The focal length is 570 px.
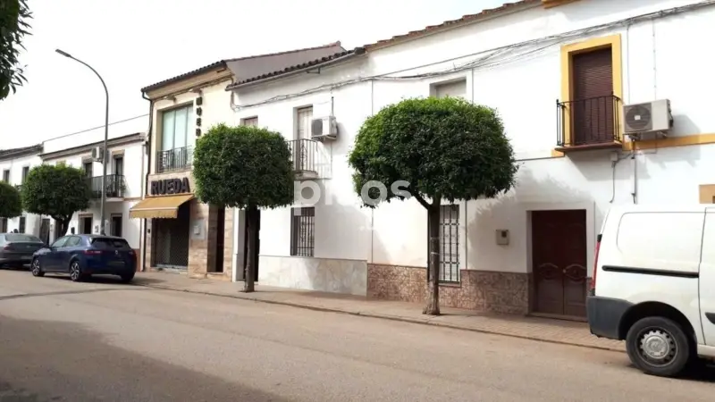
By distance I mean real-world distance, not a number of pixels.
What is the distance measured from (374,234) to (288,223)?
10.7 feet

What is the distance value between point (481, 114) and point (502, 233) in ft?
8.82

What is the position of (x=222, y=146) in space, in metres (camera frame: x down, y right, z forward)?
(-1.32, -3.23, 13.59)

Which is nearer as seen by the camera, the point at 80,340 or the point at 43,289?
the point at 80,340

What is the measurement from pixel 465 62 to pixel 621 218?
633 centimetres

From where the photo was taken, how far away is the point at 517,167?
11.3 meters

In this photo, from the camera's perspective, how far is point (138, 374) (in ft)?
20.0

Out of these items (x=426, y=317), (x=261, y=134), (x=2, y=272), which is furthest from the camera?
(x=2, y=272)

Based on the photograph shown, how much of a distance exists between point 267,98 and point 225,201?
4.49 m

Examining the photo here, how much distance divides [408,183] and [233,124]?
9.33 meters

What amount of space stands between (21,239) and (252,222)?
12.5 metres

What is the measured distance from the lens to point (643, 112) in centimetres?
970

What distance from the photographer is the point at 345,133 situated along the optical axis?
14.9 metres

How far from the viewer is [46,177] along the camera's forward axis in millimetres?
23609

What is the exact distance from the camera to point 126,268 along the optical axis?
16.9 m

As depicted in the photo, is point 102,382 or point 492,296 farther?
point 492,296

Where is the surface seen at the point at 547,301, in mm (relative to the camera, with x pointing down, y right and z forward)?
(2006, 3789, 11305)

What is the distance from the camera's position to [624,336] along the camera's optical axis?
276 inches

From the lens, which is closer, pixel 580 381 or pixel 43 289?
pixel 580 381

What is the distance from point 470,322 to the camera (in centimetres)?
1045

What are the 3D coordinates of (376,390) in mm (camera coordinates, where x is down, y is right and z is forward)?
(1871, 189, 5582)

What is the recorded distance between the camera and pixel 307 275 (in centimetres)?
1548

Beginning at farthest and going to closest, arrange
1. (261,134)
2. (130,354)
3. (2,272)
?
(2,272), (261,134), (130,354)
